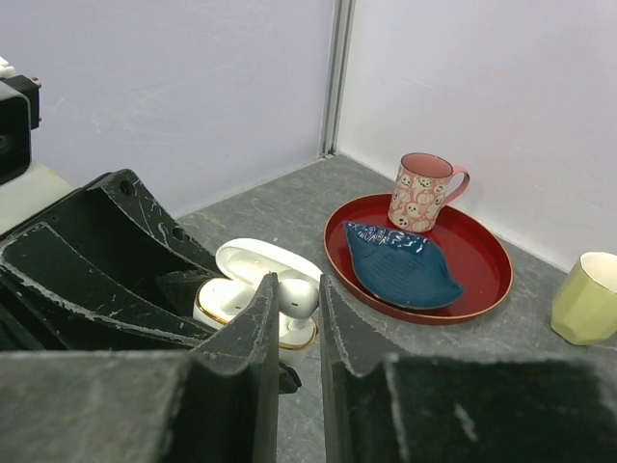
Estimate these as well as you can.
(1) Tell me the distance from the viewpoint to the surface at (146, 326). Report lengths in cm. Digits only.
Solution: 14.8
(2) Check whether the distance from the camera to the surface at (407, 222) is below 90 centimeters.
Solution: yes
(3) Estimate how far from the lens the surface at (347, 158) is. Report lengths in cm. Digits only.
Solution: 89.0
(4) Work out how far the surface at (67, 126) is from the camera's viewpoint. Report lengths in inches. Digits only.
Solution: 21.3
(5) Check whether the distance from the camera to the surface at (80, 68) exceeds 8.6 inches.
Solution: yes
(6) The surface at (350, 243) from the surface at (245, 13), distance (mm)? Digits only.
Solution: 431
